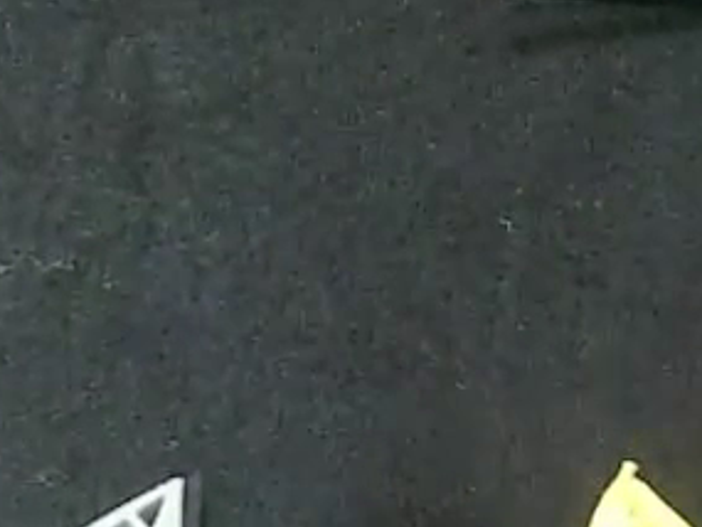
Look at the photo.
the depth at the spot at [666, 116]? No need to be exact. ~22cm
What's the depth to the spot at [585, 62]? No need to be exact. ~22cm
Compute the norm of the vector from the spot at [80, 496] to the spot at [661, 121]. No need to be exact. ~13cm
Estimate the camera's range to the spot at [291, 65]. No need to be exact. ~21cm
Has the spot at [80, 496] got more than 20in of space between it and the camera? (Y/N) N
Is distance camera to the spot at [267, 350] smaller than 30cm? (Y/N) Y
